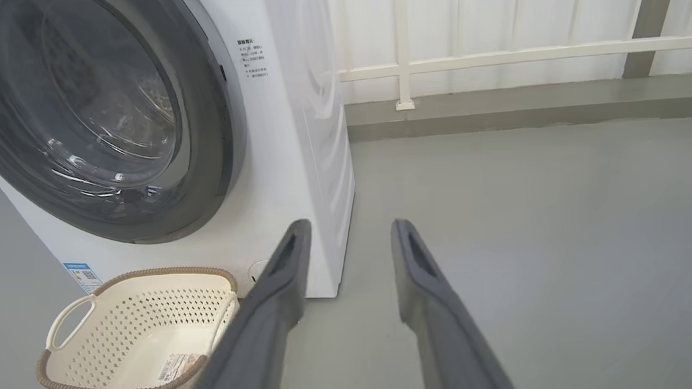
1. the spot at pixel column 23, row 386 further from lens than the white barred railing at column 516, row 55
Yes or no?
No
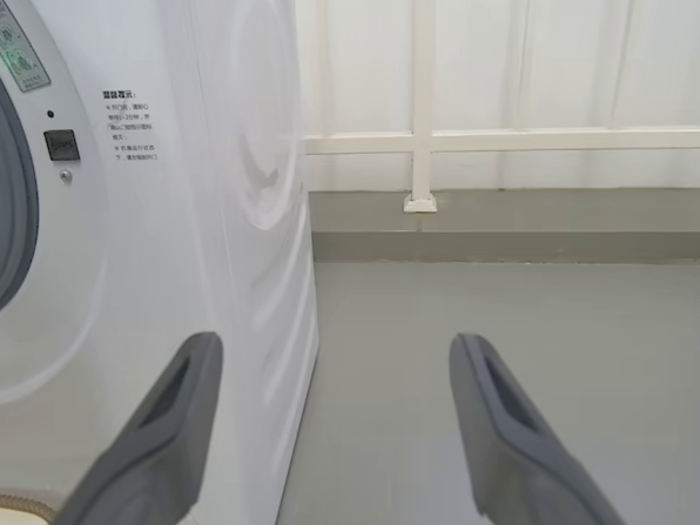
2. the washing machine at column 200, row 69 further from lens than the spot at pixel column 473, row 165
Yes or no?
No
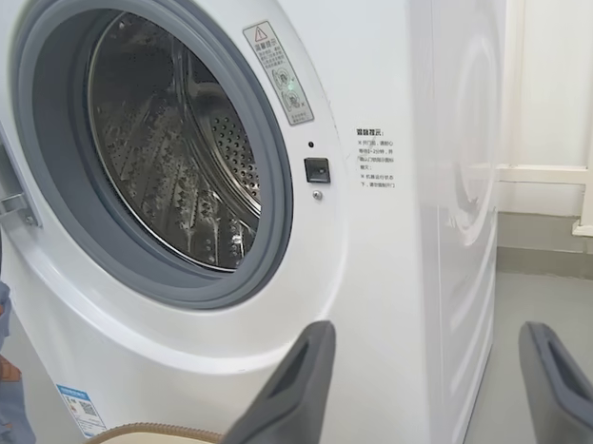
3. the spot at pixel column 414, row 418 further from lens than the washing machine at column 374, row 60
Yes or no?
Yes
